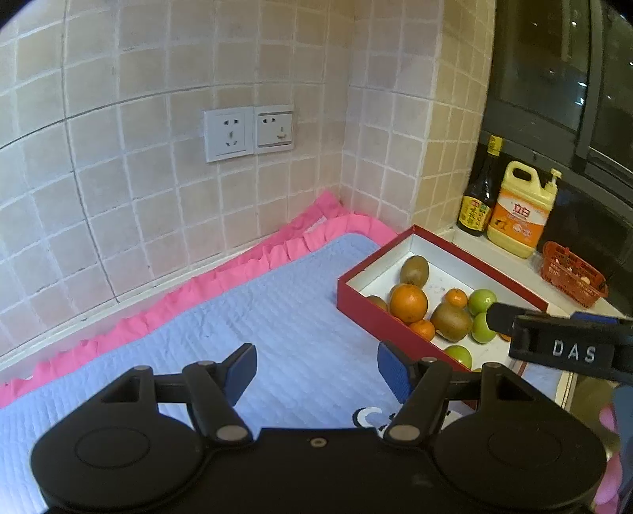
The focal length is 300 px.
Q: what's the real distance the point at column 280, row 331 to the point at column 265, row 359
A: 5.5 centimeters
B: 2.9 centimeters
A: A: 5.5 centimeters
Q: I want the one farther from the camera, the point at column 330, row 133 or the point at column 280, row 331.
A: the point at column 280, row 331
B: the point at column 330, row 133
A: B: the point at column 330, row 133
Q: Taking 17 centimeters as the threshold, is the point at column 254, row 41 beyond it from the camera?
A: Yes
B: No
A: A: Yes
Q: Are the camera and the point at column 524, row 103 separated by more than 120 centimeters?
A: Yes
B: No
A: B: No
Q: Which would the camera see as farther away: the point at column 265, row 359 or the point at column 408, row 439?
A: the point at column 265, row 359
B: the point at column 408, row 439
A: A: the point at column 265, row 359
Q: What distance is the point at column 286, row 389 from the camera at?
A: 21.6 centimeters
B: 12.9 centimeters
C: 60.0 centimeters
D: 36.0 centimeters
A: D: 36.0 centimeters
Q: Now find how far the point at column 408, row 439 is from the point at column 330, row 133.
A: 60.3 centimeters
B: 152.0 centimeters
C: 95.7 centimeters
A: A: 60.3 centimeters
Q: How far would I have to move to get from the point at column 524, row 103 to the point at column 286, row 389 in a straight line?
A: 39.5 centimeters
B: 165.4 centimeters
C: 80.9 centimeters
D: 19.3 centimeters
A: C: 80.9 centimeters
